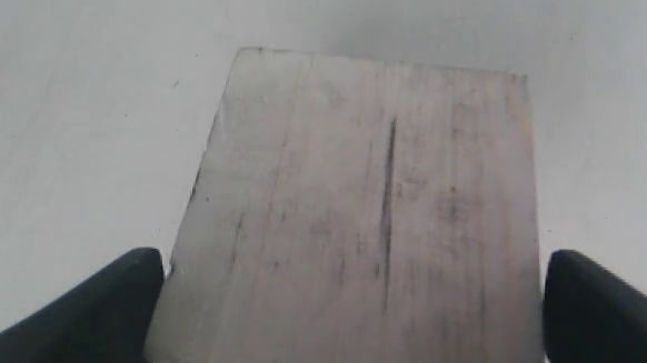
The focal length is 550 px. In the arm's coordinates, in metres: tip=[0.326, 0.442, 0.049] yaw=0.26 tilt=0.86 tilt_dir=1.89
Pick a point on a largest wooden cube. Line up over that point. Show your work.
Largest wooden cube: pixel (367, 213)
Where the gripper would land: (351, 281)
Gap right in the picture ≈ 0.004 m
Gap up in the picture ≈ 0.014 m
Picture right, in the arm's axes = (cos(yaw), sin(yaw)) = (cos(0.26), sin(0.26)) = (0.966, 0.257)
Picture up, in the arm's axes = (-sin(yaw), cos(yaw)) = (-0.257, 0.966)
Move = gap right × picture right + gap up × picture up = 0.004 × (0.966, 0.257) + 0.014 × (-0.257, 0.966) = (0.000, 0.015) m
Target = tip + move = (0.326, 0.442) + (0.000, 0.015) = (0.326, 0.457) m
Distance to move = √(0.000² + 0.015²) = 0.015 m
Lined up before moving (within 0.02 m)? 0.015 < 0.02, so yes
